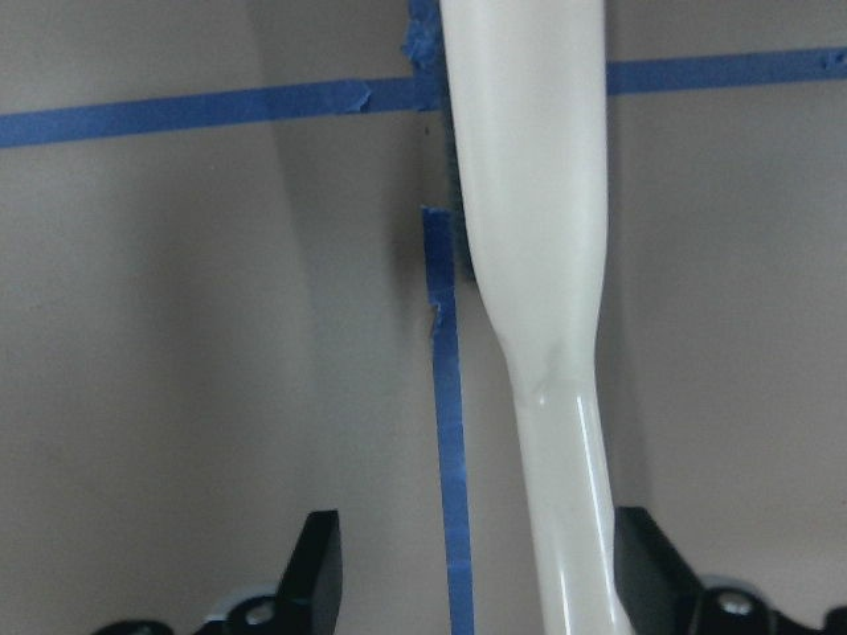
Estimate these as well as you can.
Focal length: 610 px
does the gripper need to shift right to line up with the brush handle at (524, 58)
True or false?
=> True.
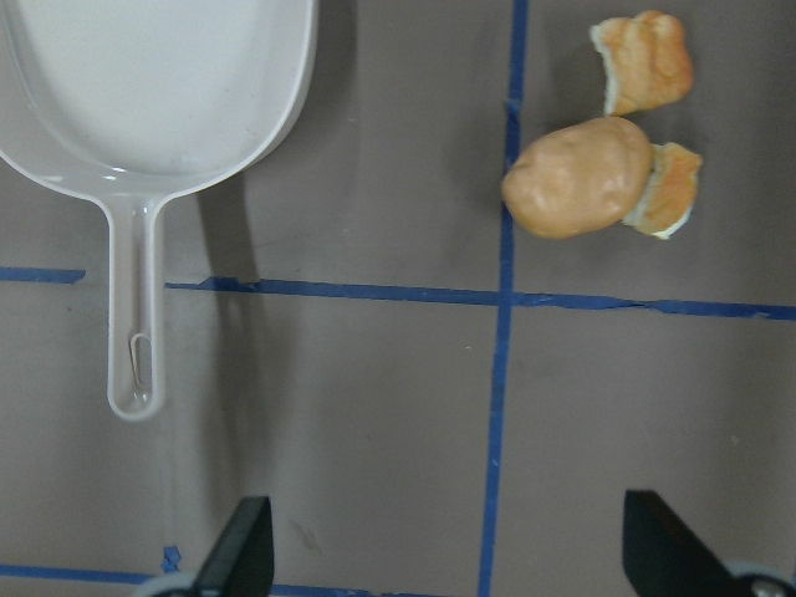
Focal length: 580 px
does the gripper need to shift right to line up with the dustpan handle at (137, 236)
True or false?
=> False.
